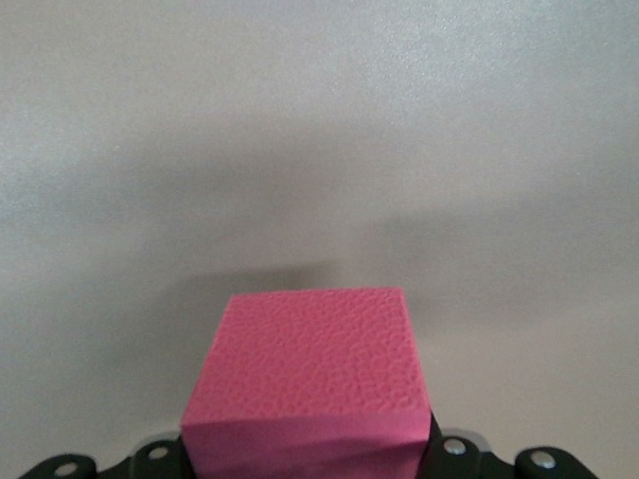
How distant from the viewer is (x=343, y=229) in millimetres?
232

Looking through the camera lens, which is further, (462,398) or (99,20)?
(462,398)

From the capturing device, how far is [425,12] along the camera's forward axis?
0.202 metres

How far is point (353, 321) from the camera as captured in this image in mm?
146

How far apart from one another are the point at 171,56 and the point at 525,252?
0.192 meters

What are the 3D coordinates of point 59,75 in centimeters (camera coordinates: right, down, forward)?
(-11.5, -7.3, 21.3)

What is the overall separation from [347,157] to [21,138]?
0.489 ft

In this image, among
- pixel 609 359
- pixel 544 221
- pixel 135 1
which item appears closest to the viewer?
pixel 135 1

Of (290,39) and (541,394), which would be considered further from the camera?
(541,394)

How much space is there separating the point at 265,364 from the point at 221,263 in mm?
116

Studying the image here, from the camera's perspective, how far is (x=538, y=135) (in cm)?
21.6

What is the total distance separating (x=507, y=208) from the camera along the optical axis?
227 mm

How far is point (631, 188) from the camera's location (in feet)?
0.731

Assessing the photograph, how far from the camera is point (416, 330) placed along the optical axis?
24.7 cm

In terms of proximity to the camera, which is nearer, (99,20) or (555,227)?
(99,20)

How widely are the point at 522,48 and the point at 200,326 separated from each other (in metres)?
0.206

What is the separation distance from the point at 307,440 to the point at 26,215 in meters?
0.191

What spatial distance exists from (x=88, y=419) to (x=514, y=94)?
27.7 cm

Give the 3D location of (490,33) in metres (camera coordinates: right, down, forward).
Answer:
(0.076, -0.092, 0.204)

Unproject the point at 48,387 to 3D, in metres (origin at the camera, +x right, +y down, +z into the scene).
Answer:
(-0.143, 0.079, 0.260)

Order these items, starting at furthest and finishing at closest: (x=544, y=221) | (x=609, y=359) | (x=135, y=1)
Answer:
(x=609, y=359) → (x=544, y=221) → (x=135, y=1)

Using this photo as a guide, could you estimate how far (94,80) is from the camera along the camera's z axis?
213 mm

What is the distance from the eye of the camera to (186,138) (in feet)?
0.722
